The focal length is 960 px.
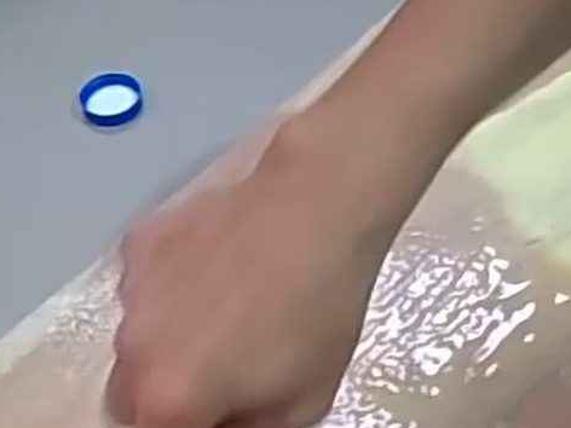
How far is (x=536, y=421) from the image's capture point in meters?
0.48

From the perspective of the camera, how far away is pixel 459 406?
49.4 centimetres

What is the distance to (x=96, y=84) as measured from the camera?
65.0 centimetres

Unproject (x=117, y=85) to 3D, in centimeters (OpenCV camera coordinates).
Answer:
(-11.1, -8.7, 65.5)

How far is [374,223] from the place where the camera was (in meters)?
0.32

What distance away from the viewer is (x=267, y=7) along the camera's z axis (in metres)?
0.83

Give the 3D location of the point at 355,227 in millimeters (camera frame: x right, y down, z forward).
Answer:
(24, 4, 321)

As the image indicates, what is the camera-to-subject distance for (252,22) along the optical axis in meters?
0.83

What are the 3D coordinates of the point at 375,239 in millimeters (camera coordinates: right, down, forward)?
(31, 9, 322)

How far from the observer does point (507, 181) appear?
0.57m

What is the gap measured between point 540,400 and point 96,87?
0.35 meters

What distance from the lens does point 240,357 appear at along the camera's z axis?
32.0 cm

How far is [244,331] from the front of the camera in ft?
1.05
